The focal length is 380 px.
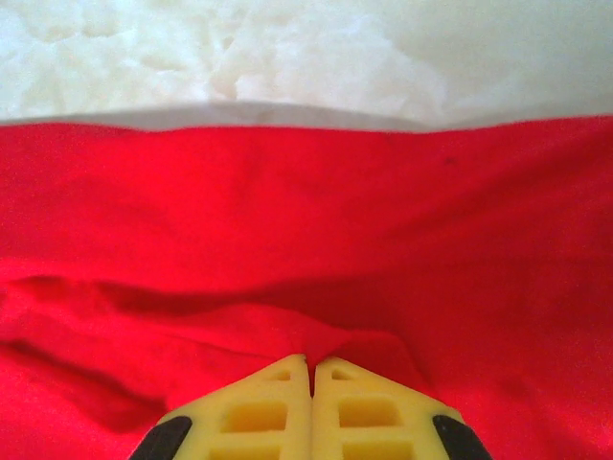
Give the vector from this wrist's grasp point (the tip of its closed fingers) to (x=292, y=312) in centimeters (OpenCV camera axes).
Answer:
(-0.6, -0.7, 4.4)

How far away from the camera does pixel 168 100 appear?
15.9cm

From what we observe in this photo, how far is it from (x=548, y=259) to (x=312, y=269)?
7.5 centimetres

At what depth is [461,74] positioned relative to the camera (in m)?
0.125

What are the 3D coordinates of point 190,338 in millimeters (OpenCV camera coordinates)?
(-46, 41, 148)

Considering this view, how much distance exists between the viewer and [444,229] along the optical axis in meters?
0.120

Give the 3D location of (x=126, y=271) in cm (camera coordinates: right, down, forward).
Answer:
(-7.6, 1.6, 15.8)

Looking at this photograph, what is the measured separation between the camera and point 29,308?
174 millimetres

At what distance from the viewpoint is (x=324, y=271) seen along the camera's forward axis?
13.4 centimetres

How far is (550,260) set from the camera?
0.369 ft

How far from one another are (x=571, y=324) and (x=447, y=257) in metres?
0.039

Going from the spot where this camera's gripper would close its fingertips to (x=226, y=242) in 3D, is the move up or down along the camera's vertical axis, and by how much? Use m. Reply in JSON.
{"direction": "up", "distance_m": 0.032}

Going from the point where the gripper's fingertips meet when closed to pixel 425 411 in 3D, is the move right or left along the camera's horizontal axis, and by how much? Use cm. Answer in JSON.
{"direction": "right", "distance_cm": 2.0}

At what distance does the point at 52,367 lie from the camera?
0.171 meters

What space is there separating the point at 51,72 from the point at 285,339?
16.8 cm

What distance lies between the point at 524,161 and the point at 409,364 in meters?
0.073

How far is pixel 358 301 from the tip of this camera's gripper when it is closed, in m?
0.043

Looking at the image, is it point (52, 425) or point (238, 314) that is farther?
point (52, 425)

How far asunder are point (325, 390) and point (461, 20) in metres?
0.124

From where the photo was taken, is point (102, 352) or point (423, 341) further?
point (102, 352)

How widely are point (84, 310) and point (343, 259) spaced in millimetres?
116

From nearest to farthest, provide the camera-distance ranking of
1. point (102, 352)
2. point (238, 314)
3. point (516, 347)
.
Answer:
point (516, 347)
point (238, 314)
point (102, 352)

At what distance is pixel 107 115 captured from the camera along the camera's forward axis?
16.9 cm

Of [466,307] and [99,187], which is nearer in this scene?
[466,307]

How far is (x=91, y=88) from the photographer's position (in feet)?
0.561

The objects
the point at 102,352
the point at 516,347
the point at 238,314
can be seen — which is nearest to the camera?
the point at 516,347

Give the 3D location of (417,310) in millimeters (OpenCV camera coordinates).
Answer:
(36, 25, 124)
